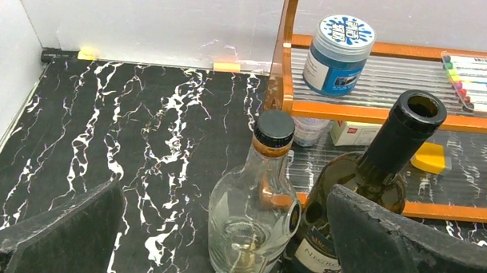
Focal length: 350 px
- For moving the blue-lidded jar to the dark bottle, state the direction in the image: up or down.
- down
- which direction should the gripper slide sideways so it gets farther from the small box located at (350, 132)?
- left
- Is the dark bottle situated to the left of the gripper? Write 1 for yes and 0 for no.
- 0
